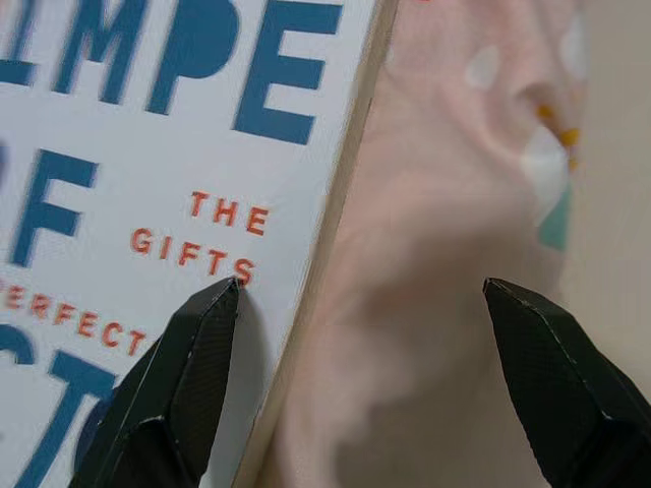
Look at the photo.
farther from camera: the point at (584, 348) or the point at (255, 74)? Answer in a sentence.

In this photo, of the point at (584, 348) and the point at (255, 74), the more distant one is the point at (255, 74).

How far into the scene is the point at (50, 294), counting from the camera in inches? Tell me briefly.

The depth of the point at (50, 294) is 4.8 inches.

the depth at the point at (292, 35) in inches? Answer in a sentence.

From the viewpoint of this photo, the point at (292, 35) is 4.5 inches away.

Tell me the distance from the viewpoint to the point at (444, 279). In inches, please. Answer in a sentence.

By my estimate, the point at (444, 279) is 4.4 inches from the camera.

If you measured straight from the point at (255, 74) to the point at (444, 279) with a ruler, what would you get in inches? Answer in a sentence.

A straight line from the point at (255, 74) to the point at (444, 279) would be 3.0 inches long.

